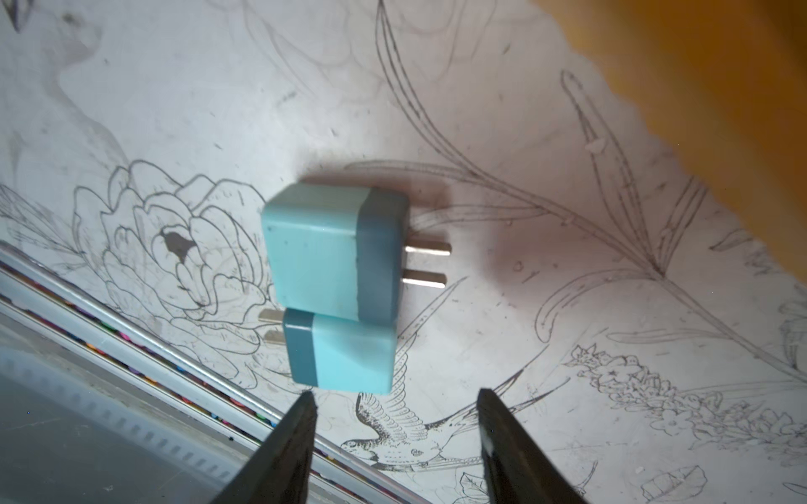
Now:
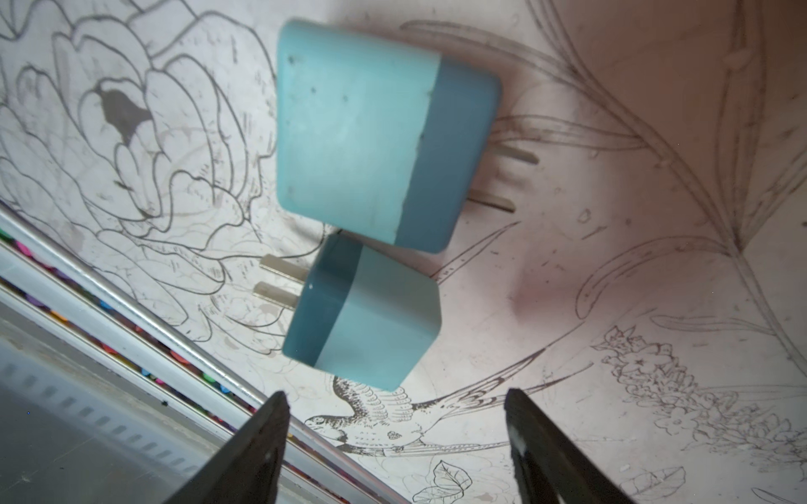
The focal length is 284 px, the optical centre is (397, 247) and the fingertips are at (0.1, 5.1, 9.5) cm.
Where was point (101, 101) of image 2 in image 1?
[164, 239]
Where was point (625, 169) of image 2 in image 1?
[538, 230]
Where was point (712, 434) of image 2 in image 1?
[713, 432]
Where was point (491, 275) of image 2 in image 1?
[458, 317]
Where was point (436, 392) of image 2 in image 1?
[442, 413]
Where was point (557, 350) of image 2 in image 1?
[533, 369]
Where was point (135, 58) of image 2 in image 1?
[182, 212]
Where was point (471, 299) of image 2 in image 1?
[448, 337]
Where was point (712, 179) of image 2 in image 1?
[612, 226]
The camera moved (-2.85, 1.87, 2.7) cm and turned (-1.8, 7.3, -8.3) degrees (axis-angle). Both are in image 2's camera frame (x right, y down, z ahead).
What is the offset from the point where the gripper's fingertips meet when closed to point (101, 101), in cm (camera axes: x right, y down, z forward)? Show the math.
Match in image 1: (164, 239)
Lens distortion: small, but non-square pixels can throw off triangulation
Depth by eye ≈ 8.7 cm
Right of the camera ≈ -9.2 cm
Down from the camera ≈ -4.2 cm
Offset = (right, down, depth) - fingertips = (-9.2, -4.2, 8.7) - (0.1, 5.1, 9.5) = (-9.3, -9.3, -0.8) cm
Between the fingers? no
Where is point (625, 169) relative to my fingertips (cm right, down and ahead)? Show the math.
Match in image 1: (538, 230)
Lens distortion: small
Without the rotation = (538, 230) rotated by (1.8, -7.3, 8.3) degrees = (497, 239)
Shift in x = 497 - 625 = -128 px
Pixels from centre = 497 - 397 = 100 px
Depth = (focal length · move right - pixels from centre · move ahead) / shift = (284 · (-2.85) - 100 · 2.7) / (-128) = (-809.4 - 270) / (-128) = -1079.4 / (-128) = 8.4 cm
Right of the camera = (x - centre x) · depth / focal length = (625 - 397) · 8.4 / 284 = 6.7 cm
Down from the camera = (y - centre y) · depth / focal length = (169 - 247) · 8.4 / 284 = -2.3 cm
Offset = (right, down, depth) - fingertips = (6.7, -2.3, 8.4) - (0.1, 5.1, 9.5) = (6.6, -7.4, -1.1) cm
Between the fingers? no
